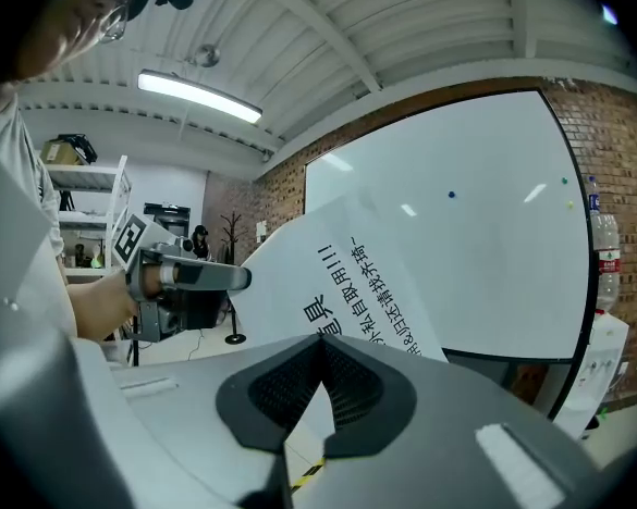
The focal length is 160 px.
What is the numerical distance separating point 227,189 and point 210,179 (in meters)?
1.381

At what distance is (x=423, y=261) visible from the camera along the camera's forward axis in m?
0.483

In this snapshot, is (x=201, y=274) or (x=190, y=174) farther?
(x=190, y=174)

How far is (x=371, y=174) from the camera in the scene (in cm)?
61.7

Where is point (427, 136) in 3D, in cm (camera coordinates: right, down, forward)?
(38.7, -42.7, 44.7)

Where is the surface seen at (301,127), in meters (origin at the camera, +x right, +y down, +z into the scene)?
(-0.250, -1.721, 1.913)

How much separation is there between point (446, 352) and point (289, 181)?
2104mm

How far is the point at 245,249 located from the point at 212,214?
282.1 centimetres

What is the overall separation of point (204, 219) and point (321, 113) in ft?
14.576

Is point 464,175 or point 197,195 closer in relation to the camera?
point 464,175

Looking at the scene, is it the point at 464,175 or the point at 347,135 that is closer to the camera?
the point at 464,175

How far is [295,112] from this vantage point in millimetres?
1636

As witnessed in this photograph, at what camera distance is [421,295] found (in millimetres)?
482

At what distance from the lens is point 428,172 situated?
45.9 centimetres

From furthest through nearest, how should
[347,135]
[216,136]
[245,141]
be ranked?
[245,141] → [216,136] → [347,135]

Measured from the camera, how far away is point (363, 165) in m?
0.646

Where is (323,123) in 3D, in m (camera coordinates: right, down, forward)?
(0.048, -1.466, 1.555)

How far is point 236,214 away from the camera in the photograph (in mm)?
3039

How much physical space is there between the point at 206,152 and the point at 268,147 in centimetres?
88.2

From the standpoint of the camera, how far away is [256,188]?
2515 mm

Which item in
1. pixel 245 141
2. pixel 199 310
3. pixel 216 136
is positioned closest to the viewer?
pixel 199 310

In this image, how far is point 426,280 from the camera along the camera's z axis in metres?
0.474

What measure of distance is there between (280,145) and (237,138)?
2.181ft
